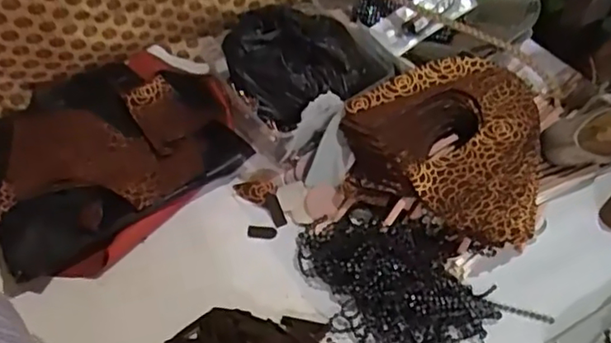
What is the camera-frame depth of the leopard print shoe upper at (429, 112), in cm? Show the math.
Edges: (340, 129), (540, 129)
Real size across the line of sight: about 19.3 cm
Apparent size = 540 - 340 = 200 px
Focal length: about 600 px
Distance from the camera = focal length * real size / apparent size = 600 * 19.3 / 200 = 57.9 cm
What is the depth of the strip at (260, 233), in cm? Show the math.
Edges: (247, 231), (277, 233)
Real size across the line of sight: about 2.9 cm
Apparent size = sqrt((277 - 247)^2 + (233 - 231)^2) = 30 px
Distance from the camera = focal length * real size / apparent size = 600 * 2.9 / 30 = 58.0 cm
